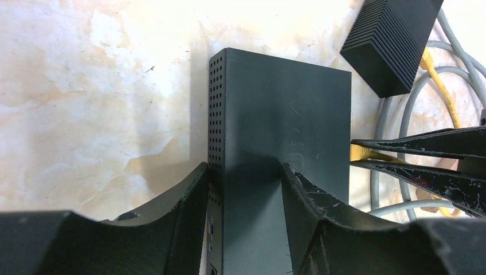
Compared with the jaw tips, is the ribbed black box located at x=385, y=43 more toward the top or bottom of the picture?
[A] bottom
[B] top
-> [B]
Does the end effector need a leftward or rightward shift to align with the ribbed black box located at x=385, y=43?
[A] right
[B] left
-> [A]
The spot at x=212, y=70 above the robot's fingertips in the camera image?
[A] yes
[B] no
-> [A]
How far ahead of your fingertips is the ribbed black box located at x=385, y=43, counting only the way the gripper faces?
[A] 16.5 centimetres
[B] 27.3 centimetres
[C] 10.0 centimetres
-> [C]
